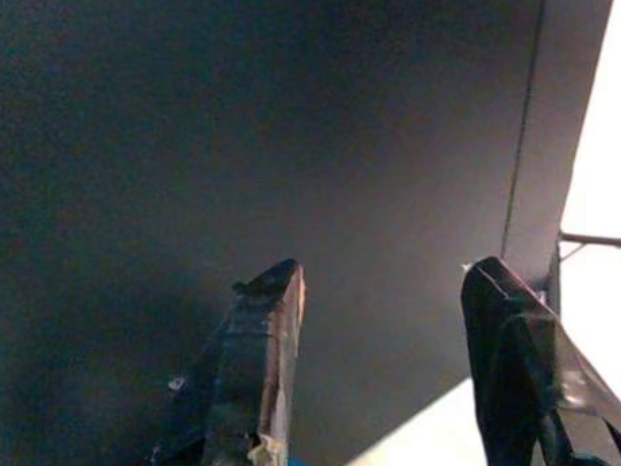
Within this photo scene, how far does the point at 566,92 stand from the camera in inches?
25.46

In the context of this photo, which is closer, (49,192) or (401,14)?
(49,192)

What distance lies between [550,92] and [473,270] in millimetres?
606

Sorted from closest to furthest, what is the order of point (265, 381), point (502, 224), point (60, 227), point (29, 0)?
point (265, 381) < point (29, 0) < point (60, 227) < point (502, 224)

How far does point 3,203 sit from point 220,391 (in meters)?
0.312

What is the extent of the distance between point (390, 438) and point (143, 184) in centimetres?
59.7

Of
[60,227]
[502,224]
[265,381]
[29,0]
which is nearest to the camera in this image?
[265,381]

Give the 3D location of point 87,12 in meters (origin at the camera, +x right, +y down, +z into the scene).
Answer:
(-0.121, -0.120, 0.298)

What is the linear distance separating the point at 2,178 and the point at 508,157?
1.737 ft

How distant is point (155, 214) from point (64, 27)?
5.41 inches

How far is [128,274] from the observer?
403 millimetres

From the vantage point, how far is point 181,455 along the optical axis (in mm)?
65

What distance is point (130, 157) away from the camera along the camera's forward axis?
0.356 m

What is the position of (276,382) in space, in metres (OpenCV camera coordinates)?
(-0.004, 0.020, 0.072)

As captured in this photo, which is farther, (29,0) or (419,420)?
(419,420)

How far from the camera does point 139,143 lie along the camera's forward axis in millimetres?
355

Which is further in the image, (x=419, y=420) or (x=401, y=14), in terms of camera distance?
(x=419, y=420)

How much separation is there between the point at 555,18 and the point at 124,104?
1.485 ft

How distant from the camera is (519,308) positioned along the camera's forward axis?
3.19 inches

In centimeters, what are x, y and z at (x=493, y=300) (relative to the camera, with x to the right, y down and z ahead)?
(2.9, 1.1, 8.7)

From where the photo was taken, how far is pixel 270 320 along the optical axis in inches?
3.21

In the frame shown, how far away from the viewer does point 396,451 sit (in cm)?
79.3

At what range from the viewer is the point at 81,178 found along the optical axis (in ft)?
1.133
